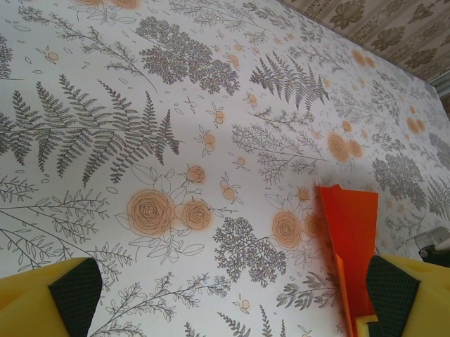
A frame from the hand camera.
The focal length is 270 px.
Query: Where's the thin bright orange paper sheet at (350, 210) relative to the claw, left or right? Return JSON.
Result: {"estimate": "right"}
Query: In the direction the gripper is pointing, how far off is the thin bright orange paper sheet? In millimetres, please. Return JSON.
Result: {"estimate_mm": 209}
